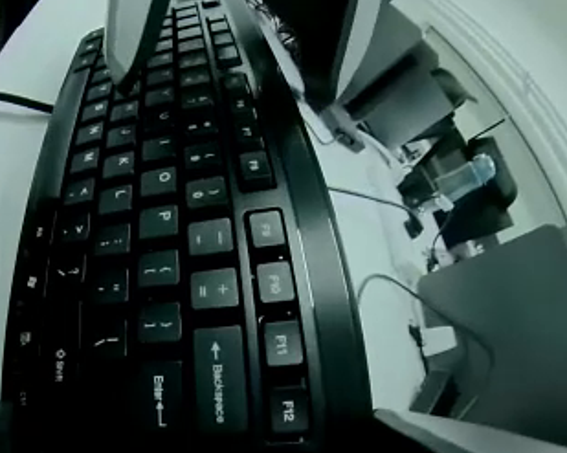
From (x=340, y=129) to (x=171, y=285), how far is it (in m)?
0.516

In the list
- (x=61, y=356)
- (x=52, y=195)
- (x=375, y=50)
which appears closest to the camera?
(x=61, y=356)

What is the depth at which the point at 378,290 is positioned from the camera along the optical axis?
0.390m

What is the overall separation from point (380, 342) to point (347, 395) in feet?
0.915

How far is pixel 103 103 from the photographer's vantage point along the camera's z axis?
0.130m

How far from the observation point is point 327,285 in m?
0.108

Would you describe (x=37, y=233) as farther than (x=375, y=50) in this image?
No

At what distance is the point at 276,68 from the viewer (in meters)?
0.154

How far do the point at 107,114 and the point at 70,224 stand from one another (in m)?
0.069

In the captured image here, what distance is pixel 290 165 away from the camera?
4.97 inches

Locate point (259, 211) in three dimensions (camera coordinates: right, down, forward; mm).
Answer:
(-9, -6, 115)

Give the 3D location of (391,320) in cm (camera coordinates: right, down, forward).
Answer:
(15.5, 12.3, 38.7)

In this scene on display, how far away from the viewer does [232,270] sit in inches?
4.03

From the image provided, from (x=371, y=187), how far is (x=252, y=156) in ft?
1.609

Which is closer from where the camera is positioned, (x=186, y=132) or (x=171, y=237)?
(x=171, y=237)

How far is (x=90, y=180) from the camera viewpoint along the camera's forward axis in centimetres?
10.8

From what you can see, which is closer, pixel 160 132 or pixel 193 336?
pixel 193 336

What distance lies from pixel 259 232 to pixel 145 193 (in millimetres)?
51

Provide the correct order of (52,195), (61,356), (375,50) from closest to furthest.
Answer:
1. (61,356)
2. (52,195)
3. (375,50)

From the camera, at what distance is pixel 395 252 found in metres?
0.485

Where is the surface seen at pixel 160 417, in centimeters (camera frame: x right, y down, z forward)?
(-3.9, 6.7, 7.6)

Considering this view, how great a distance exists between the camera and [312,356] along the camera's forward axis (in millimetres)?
95
